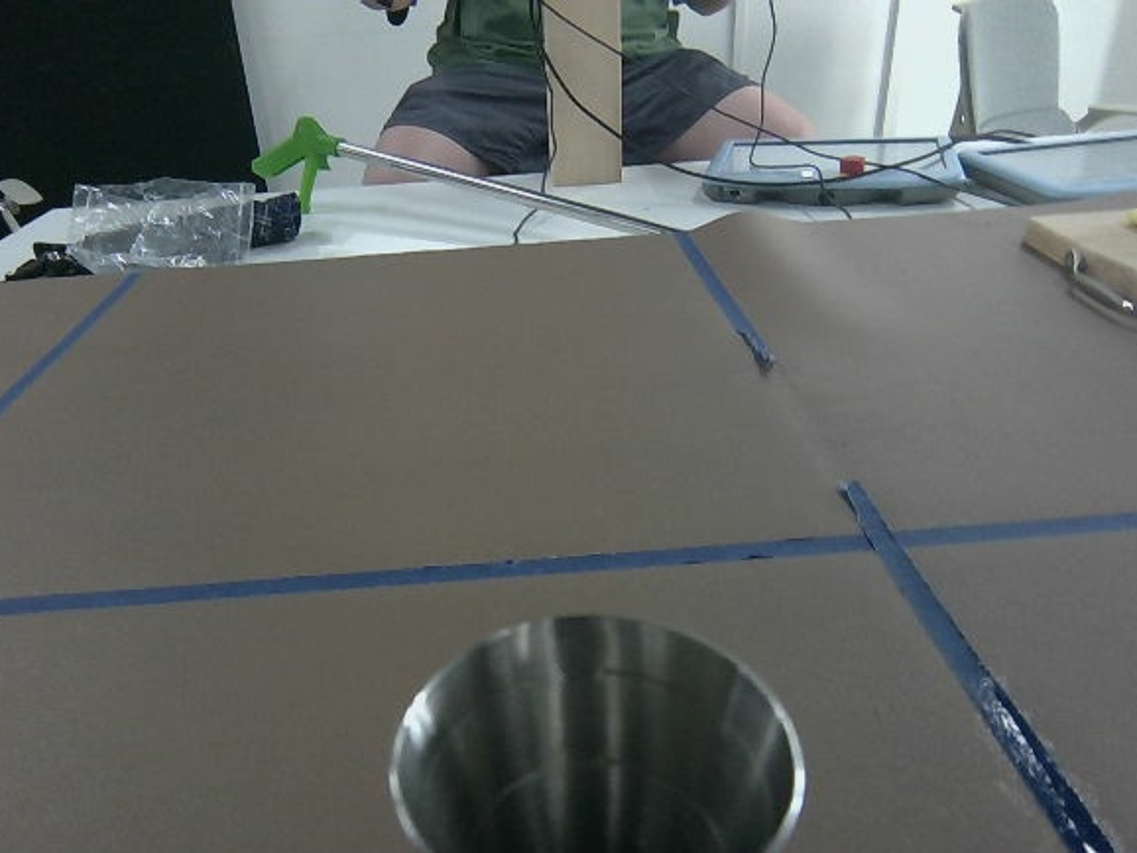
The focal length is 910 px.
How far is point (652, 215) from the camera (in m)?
1.10
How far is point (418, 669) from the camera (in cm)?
29.0
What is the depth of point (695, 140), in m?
1.44
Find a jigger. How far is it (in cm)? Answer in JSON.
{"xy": [597, 777], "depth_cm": 14.9}
